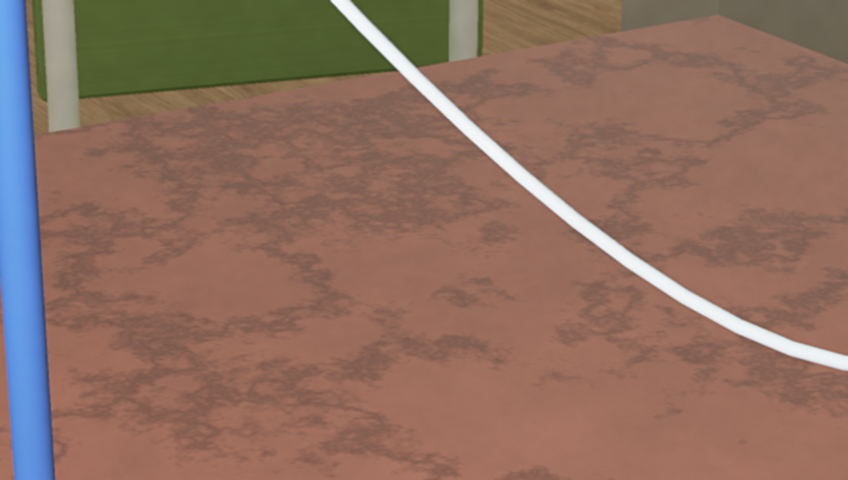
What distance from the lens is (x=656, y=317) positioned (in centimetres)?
101.1

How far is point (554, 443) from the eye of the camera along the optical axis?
89.2cm

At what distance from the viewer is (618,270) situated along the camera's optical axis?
1063mm

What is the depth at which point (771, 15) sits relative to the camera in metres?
2.393

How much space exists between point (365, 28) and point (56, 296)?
49.7 centimetres

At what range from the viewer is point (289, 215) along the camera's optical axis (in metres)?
1.128

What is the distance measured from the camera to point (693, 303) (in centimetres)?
54.6

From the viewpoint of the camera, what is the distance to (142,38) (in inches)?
77.62

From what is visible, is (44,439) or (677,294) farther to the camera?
(44,439)

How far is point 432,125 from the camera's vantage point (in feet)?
4.145

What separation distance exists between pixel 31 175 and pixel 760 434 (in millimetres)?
380

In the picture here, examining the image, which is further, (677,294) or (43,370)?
(43,370)

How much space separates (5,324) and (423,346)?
1.149 ft

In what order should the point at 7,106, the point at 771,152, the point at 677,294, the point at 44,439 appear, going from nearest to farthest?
the point at 677,294 < the point at 7,106 < the point at 44,439 < the point at 771,152

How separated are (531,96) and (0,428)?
50.6 centimetres

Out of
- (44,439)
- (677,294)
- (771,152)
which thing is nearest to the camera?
(677,294)

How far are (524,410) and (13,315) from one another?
12.63 inches

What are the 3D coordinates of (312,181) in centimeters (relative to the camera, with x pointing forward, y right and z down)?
(117.5, -6.0, -3.1)

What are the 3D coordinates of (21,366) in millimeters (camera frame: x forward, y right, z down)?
(655, -121, 38)

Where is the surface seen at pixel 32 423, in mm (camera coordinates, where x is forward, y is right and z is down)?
(662, -119, 56)

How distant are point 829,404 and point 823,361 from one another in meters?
0.402

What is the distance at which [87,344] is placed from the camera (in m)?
0.978
